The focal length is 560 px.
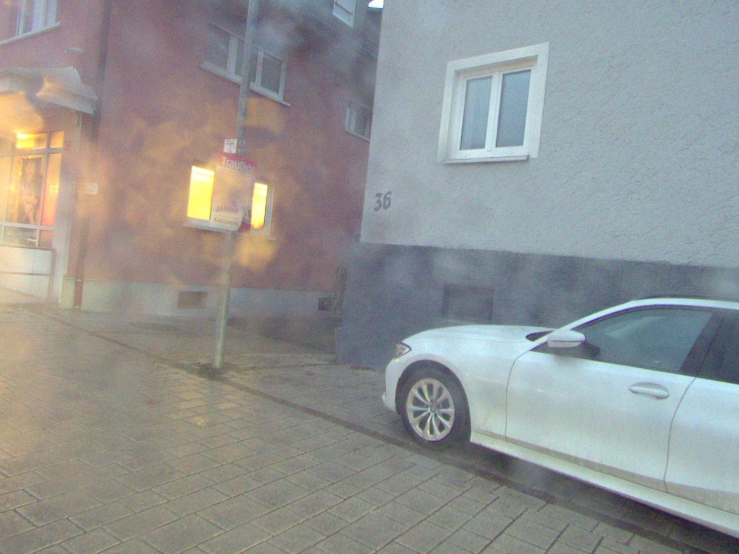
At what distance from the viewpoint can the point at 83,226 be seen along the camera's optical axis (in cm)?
993

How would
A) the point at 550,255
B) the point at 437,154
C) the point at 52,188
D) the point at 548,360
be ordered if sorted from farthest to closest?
1. the point at 52,188
2. the point at 437,154
3. the point at 550,255
4. the point at 548,360

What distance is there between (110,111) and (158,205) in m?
1.83

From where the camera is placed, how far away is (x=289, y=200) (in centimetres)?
1384

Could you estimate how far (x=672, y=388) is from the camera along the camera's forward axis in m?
3.24

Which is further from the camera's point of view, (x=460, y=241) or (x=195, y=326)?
(x=195, y=326)

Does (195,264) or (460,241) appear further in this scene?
(195,264)

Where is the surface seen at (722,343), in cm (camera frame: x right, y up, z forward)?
(207, -37, 320)

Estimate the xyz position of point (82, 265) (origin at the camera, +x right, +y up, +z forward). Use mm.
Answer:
(-4992, 182, 9879)

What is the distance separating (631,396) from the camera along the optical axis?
335 centimetres

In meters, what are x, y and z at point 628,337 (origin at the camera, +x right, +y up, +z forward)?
(1.67, -0.37, 3.54)

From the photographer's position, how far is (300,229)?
46.8 ft

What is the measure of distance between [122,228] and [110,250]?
44cm

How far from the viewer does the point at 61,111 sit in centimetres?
999

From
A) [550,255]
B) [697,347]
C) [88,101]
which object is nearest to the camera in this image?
[697,347]

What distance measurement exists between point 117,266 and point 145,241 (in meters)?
0.72

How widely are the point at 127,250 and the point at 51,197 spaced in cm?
152

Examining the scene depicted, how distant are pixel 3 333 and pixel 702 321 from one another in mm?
7628

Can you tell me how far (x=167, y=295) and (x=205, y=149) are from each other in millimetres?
3028

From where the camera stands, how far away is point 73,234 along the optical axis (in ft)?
32.1

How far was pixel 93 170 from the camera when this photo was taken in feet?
32.5

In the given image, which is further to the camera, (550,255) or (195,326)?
(195,326)

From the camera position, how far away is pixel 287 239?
13958 millimetres
